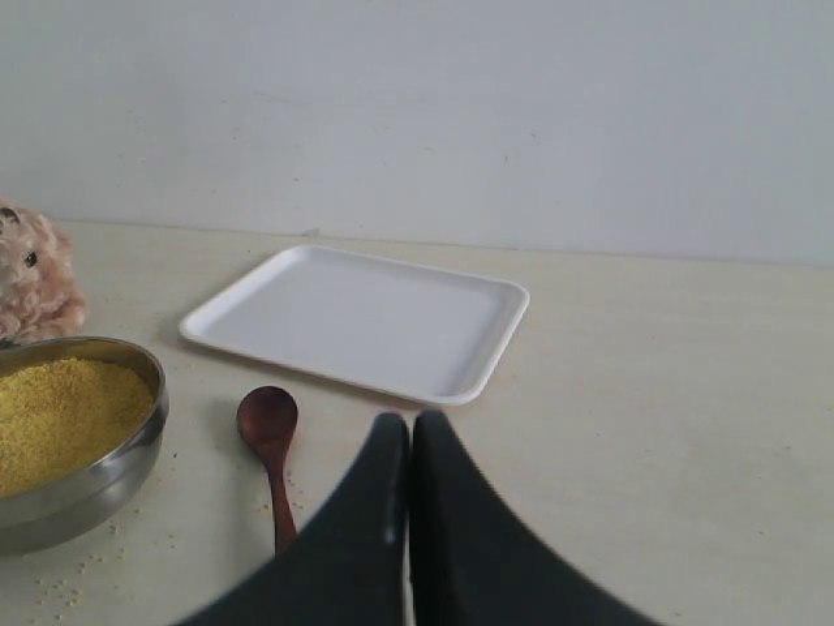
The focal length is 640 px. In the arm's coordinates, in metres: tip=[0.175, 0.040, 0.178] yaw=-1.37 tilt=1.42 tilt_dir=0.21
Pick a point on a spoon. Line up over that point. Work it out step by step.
Spoon: pixel (267, 423)
Going straight down, the gripper lands: below the image
Offset right in the image ≈ -0.098 m
Offset up in the image ≈ 0.237 m
Image right, in the arm's axes = (cos(yaw), sin(yaw)) = (cos(-1.37), sin(-1.37)) = (0.199, -0.980)
Image up, in the arm's axes = (-sin(yaw), cos(yaw)) = (0.980, 0.199)
Move = offset right × image right + offset up × image up = -0.098 × (0.199, -0.980) + 0.237 × (0.980, 0.199) = (0.213, 0.143) m
Target = tip + move = (0.175, 0.040) + (0.213, 0.143) = (0.388, 0.183) m
Length of the move = √(0.213² + 0.143²) = 0.257 m
Lined up before the move (within 0.02 m)? 0.257 ≥ 0.02, so no
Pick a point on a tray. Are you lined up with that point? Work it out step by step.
Tray: pixel (359, 320)
Going straight down, the gripper lands: below the image
Offset right in the image ≈ -0.049 m
Offset up in the image ≈ 0.378 m
Image right, in the arm's axes = (cos(yaw), sin(yaw)) = (cos(-1.37), sin(-1.37)) = (0.199, -0.980)
Image up, in the arm's axes = (-sin(yaw), cos(yaw)) = (0.980, 0.199)
Move = offset right × image right + offset up × image up = -0.049 × (0.199, -0.980) + 0.378 × (0.980, 0.199) = (0.361, 0.123) m
Target = tip + move = (0.175, 0.040) + (0.361, 0.123) = (0.536, 0.163) m
Length of the move = √(0.361² + 0.123²) = 0.381 m
Lined up (within 0.02 m)? 0.381 ≥ 0.02, so no
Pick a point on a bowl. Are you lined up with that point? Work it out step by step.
Bowl: pixel (78, 445)
Going straight down, the gripper lands: below the image
Offset right in the image ≈ -0.184 m
Offset up in the image ≈ 0.179 m
Image right, in the arm's axes = (cos(yaw), sin(yaw)) = (cos(-1.37), sin(-1.37)) = (0.199, -0.980)
Image up, in the arm's axes = (-sin(yaw), cos(yaw)) = (0.980, 0.199)
Move = offset right × image right + offset up × image up = -0.184 × (0.199, -0.980) + 0.179 × (0.980, 0.199) = (0.139, 0.216) m
Target = tip + move = (0.175, 0.040) + (0.139, 0.216) = (0.314, 0.256) m
Length of the move = √(0.139² + 0.216²) = 0.257 m
Lined up (within 0.02 m)? 0.257 ≥ 0.02, so no
